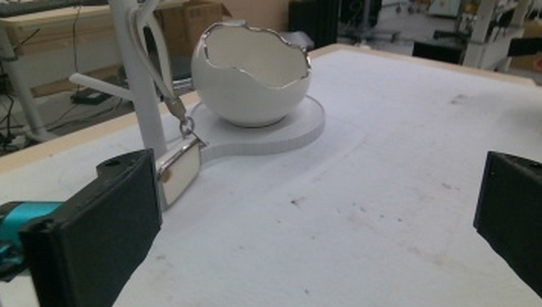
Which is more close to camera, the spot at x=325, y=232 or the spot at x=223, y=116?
the spot at x=325, y=232
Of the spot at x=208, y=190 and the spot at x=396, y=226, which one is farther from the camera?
the spot at x=208, y=190
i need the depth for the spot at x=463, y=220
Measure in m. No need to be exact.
0.27 m
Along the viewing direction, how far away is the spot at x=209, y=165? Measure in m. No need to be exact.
0.34 m
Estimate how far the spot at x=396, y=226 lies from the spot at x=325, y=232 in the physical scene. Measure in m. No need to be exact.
0.06 m
